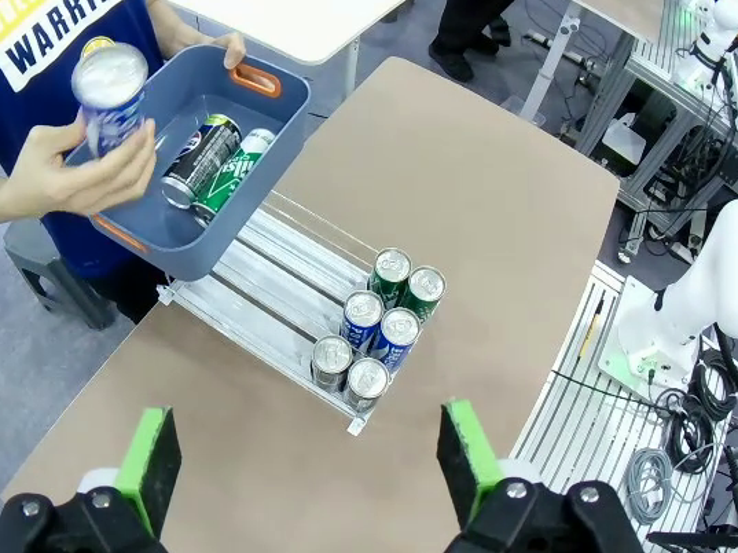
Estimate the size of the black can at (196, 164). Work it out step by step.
Physical span ~ 12.1 cm
Endpoints: (168, 198), (232, 121)
Span in the image = sqrt((232 - 168)**2 + (198 - 121)**2) = 100 px
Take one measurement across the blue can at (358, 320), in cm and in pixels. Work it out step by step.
Physical span ~ 4.6 cm
Endpoints: (344, 316), (378, 326)
Span in the image = sqrt((378 - 344)**2 + (326 - 316)**2) = 35 px
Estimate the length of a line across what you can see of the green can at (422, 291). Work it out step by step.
Physical span ~ 4.8 cm
Endpoints: (408, 283), (439, 302)
Span in the image = sqrt((439 - 408)**2 + (302 - 283)**2) = 36 px
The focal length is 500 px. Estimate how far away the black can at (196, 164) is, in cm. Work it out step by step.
Depth = focal length * physical span / span in the image = 500 * 12.1 / 100 = 60.5 cm
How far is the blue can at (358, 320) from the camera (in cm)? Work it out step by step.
Depth = focal length * physical span / span in the image = 500 * 4.6 / 35 = 65.7 cm
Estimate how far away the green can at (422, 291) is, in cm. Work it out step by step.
Depth = focal length * physical span / span in the image = 500 * 4.8 / 36 = 66.7 cm
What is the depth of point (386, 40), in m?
2.45
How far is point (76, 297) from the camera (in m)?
1.49
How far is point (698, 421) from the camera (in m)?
0.78
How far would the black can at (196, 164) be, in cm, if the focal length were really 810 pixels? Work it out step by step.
Depth = focal length * physical span / span in the image = 810 * 12.1 / 100 = 98.0 cm
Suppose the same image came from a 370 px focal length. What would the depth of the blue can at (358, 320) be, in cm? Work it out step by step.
Depth = focal length * physical span / span in the image = 370 * 4.6 / 35 = 48.6 cm
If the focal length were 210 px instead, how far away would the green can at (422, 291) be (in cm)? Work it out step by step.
Depth = focal length * physical span / span in the image = 210 * 4.8 / 36 = 28.0 cm
